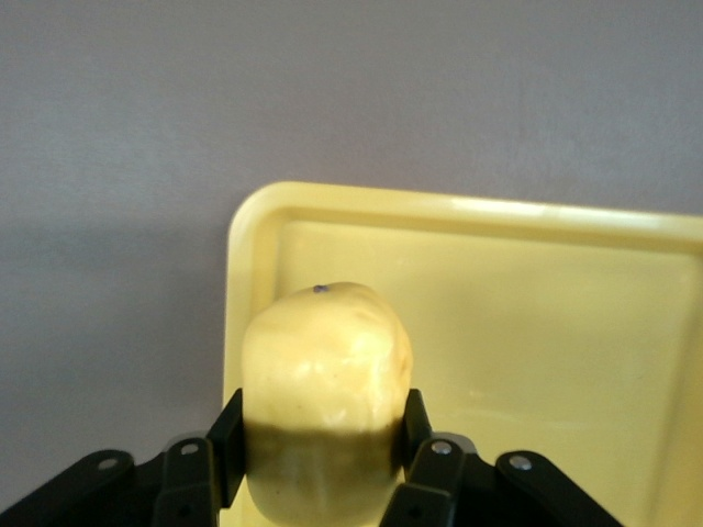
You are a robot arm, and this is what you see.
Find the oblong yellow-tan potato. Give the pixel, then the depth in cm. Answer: (324,378), 12 cm
